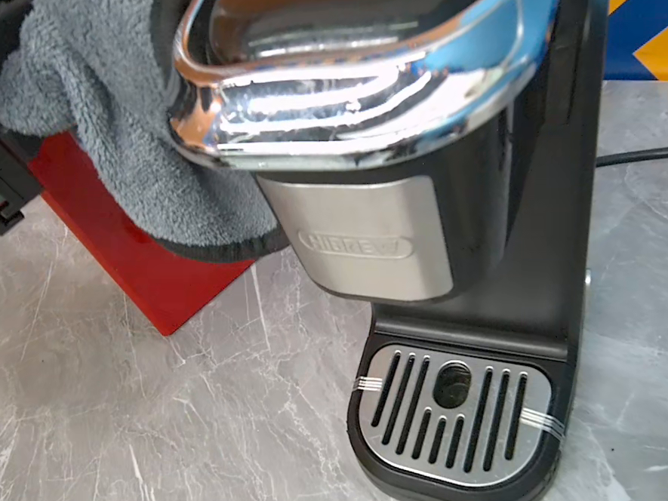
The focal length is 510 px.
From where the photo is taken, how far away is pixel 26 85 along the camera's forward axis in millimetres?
187

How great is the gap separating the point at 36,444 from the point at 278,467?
8.06 inches

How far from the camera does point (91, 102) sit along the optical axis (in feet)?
0.599

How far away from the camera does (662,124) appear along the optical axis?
399 millimetres

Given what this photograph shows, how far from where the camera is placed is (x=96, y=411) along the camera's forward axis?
377 millimetres

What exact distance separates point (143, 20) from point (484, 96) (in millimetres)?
111

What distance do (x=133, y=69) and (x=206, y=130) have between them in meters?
0.057

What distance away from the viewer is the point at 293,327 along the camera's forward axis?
0.375 meters

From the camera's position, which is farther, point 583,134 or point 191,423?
point 191,423

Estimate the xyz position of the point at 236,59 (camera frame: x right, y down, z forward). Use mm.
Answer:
(-24, -44, 135)

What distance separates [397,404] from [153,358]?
214 mm

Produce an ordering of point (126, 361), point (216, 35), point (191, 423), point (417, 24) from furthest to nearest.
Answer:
1. point (126, 361)
2. point (191, 423)
3. point (216, 35)
4. point (417, 24)

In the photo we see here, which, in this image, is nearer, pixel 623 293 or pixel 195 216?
pixel 195 216

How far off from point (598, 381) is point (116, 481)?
1.022 feet

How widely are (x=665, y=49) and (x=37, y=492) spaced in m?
0.592

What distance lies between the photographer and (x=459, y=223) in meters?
0.140

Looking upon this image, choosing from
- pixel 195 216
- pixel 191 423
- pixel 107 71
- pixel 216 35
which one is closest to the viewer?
pixel 216 35

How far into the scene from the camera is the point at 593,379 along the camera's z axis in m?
0.281

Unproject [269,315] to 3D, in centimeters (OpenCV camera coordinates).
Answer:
(-5.0, 4.8, 39.0)

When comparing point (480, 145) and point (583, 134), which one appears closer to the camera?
point (480, 145)

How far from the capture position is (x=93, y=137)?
7.30 inches

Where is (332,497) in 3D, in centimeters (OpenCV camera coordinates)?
(-0.1, 13.4, 28.0)

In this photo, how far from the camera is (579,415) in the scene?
270 mm
